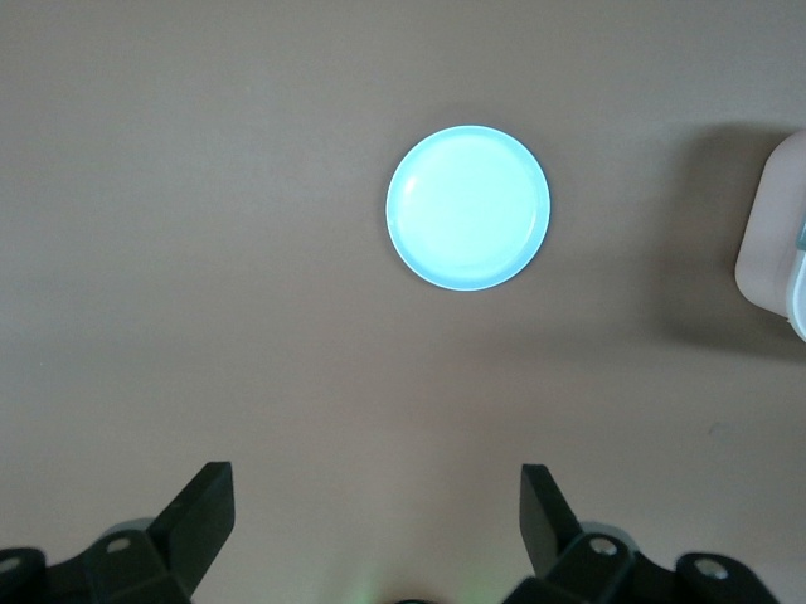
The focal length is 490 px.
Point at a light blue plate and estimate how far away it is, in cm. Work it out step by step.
Pixel: (469, 206)
Endpoints: (468, 126), (468, 290)
Span in pixels = 290 - 126 = 164 px
Real span ~ 18.5 cm
Distance from the camera = focal length * real span / span in pixels = 490 * 18.5 / 164 = 55.3 cm
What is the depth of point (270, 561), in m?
0.695
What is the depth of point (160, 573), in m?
0.092
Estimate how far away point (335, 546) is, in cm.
68.1
